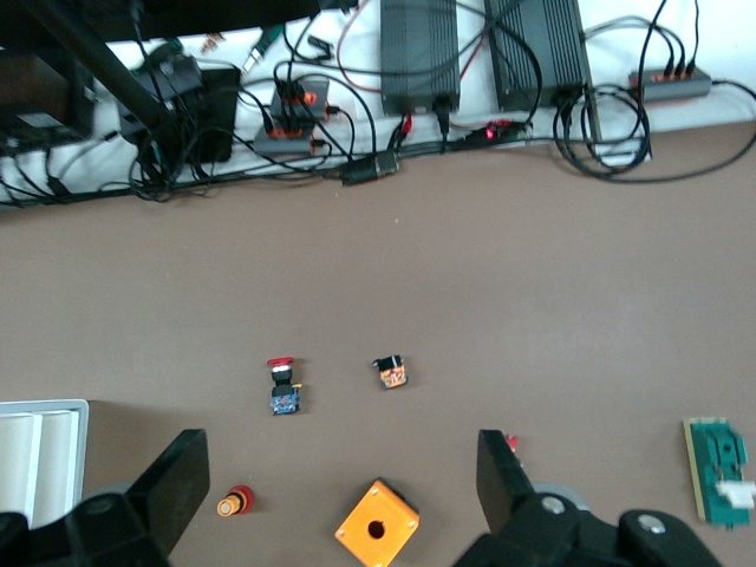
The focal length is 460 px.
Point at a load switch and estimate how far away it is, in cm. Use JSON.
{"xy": [721, 470], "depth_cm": 54.4}
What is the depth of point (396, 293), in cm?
67.7
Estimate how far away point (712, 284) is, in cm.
62.8
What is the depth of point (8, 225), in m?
0.78
